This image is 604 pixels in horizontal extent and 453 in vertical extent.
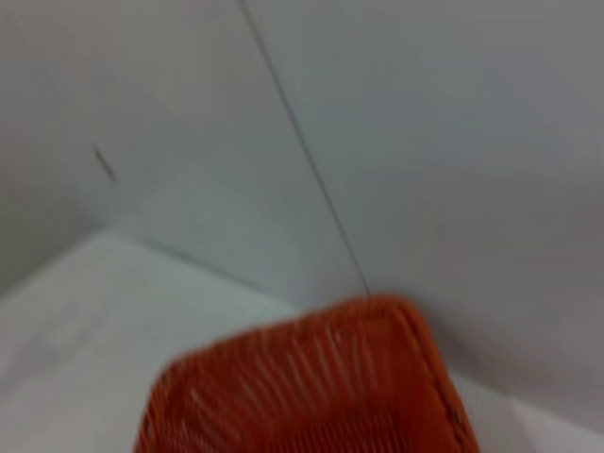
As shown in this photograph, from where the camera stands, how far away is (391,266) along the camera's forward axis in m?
0.441

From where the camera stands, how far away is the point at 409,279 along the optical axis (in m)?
0.437

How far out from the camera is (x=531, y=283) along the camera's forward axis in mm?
351

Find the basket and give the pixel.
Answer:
(311,387)

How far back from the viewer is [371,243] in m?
0.440

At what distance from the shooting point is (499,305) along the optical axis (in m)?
0.385

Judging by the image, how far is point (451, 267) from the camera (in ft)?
1.287

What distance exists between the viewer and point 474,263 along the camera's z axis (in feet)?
1.227
